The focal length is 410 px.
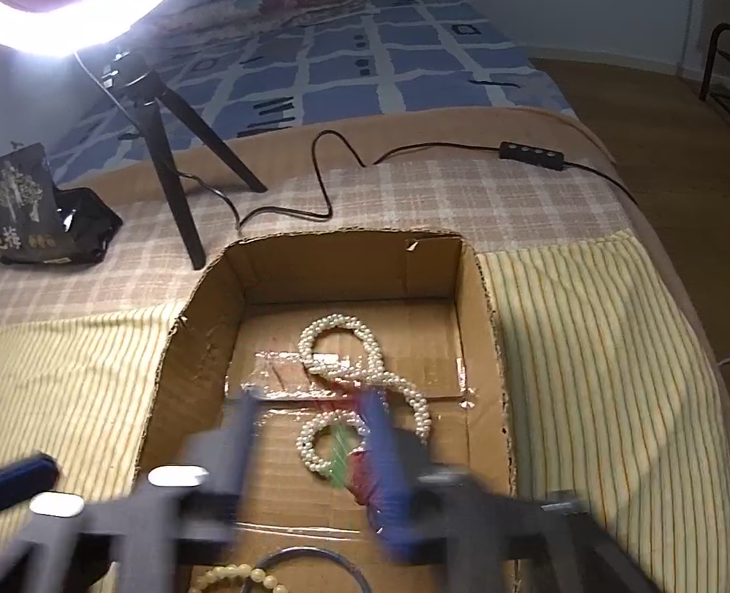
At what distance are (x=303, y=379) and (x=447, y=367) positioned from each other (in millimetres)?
91

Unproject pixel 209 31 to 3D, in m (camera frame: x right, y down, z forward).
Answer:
(-0.368, -0.672, 0.827)

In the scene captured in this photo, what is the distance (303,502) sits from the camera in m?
0.209

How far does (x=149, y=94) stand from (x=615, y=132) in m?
1.222

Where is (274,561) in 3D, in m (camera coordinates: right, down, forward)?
(-0.044, 0.144, 0.186)

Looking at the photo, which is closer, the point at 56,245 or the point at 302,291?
the point at 302,291

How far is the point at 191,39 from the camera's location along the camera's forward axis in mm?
833

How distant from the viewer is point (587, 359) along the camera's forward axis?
24.1 cm

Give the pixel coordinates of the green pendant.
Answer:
(341, 456)

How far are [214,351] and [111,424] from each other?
0.350ft

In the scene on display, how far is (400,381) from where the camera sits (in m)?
0.233

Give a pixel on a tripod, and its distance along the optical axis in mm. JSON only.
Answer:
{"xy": [161, 148], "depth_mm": 297}

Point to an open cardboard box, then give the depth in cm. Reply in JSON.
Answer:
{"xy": [341, 262], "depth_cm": 26.7}

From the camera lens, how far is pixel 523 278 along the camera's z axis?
0.946 ft

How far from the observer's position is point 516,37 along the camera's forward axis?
128.2 centimetres

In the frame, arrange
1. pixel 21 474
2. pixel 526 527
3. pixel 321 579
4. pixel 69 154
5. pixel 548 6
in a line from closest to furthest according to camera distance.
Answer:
pixel 526 527, pixel 21 474, pixel 321 579, pixel 69 154, pixel 548 6

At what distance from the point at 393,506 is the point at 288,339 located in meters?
0.210

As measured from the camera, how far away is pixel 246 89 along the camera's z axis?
2.048 feet

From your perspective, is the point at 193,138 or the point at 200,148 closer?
the point at 200,148

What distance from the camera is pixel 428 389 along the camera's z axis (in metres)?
0.243

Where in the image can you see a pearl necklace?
[354, 356]
